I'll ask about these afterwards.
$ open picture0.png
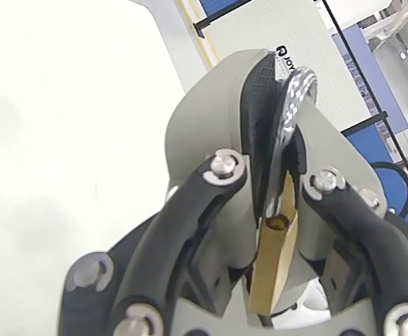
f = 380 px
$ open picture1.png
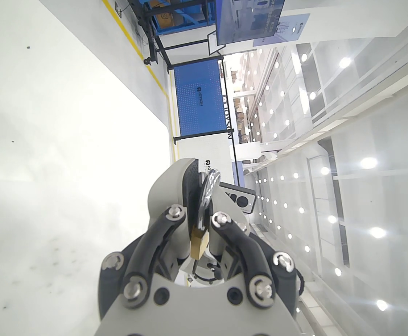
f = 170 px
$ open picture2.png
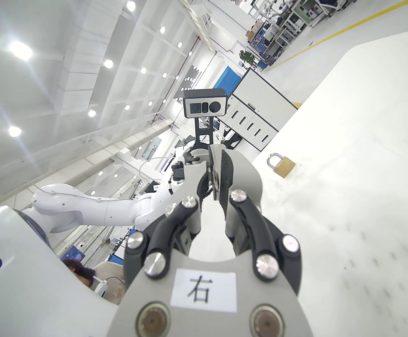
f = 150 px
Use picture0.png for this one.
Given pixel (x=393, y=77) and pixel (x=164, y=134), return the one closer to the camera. pixel (x=164, y=134)
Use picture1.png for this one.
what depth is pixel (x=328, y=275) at approximately 5.1 m
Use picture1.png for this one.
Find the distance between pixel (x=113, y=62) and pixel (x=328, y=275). approximately 7.4 m
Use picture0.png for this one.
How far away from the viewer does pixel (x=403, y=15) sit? approximately 6.0 m
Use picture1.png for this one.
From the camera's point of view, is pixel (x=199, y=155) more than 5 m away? no
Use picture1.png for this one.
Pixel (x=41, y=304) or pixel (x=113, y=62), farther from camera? pixel (x=113, y=62)
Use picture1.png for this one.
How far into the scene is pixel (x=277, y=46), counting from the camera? approximately 3.3 m
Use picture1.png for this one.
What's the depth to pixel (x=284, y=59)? approximately 5.4 m
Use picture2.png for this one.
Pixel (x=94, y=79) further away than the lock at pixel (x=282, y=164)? yes
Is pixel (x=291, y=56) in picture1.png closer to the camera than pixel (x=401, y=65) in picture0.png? yes
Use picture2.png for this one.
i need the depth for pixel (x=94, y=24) approximately 2.2 m
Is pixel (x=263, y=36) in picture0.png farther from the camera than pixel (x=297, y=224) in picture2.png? yes
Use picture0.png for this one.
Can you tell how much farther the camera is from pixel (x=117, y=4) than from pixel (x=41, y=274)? approximately 0.3 m
